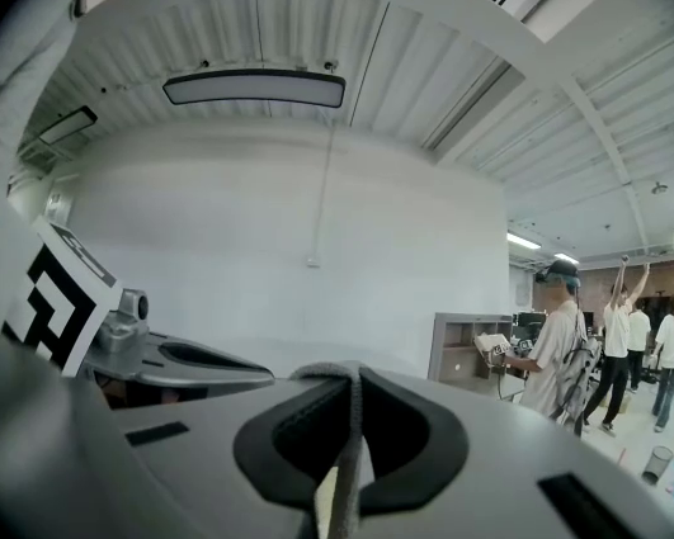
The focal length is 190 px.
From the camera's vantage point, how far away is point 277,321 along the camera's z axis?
1251 millimetres

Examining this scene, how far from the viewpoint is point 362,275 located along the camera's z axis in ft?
4.44

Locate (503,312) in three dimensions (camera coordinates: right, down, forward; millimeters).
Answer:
(1668, 436, 1501)

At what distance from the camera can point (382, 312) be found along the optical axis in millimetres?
1344

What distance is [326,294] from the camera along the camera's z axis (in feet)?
4.30

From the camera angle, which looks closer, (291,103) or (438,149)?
(291,103)

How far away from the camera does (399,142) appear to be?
5.002 feet

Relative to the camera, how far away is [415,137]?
1479 millimetres

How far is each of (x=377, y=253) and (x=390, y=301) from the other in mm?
370

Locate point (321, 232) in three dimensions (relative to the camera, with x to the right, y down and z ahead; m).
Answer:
(-0.110, -0.261, 1.351)

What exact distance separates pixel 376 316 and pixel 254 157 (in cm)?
153.9

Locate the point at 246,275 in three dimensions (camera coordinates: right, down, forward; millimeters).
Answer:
(-616, 42, 1259)

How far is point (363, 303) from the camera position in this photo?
4.377ft

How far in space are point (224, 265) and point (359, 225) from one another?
100.9 centimetres

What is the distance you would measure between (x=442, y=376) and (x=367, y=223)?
1.35m

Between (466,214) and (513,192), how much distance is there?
117.1 cm

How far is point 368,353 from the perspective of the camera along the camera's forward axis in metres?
1.30

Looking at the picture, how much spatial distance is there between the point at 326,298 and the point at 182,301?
3.441ft

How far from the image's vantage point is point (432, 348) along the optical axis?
53.70 inches
